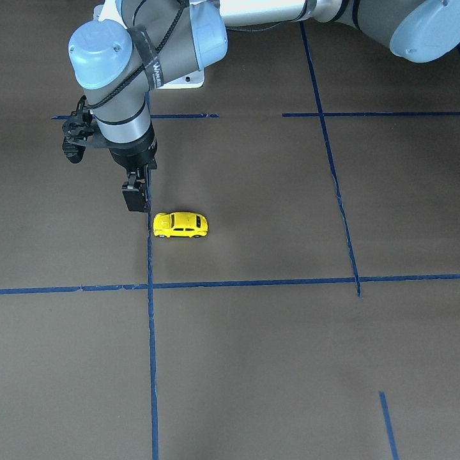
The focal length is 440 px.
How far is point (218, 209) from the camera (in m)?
0.910
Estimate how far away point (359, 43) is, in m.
1.121
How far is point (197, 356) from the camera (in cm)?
78.4
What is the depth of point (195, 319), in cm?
81.1
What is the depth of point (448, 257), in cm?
88.5
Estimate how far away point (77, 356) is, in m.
0.776
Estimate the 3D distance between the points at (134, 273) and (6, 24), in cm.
72.1
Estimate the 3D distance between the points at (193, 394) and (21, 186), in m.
0.536
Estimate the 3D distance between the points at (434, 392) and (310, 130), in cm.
58.5
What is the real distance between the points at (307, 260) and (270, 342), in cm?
18.5
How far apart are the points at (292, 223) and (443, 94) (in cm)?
53.9
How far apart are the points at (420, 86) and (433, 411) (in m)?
0.746
